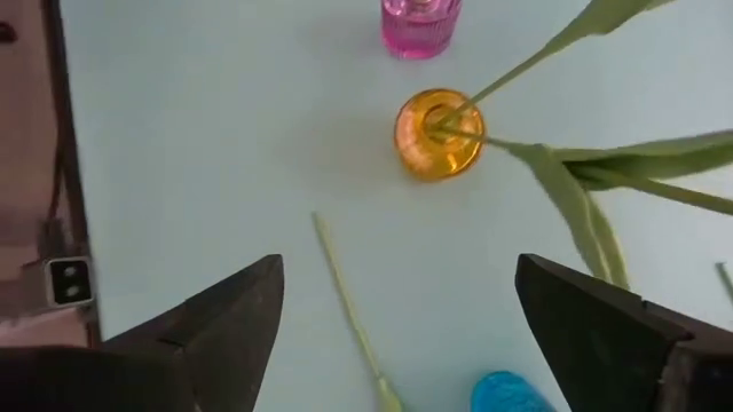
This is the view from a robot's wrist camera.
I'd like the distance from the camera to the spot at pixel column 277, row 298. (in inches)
3.8 inches from the camera.
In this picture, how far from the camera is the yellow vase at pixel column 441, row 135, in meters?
I'd say 0.281 meters.
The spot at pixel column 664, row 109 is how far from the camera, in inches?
That's 14.2 inches.
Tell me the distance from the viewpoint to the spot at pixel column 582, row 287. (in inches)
The depth is 3.2 inches.
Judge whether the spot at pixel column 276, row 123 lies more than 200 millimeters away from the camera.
yes
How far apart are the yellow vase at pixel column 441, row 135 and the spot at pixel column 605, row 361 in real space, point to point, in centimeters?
Close to 22.5 centimeters.
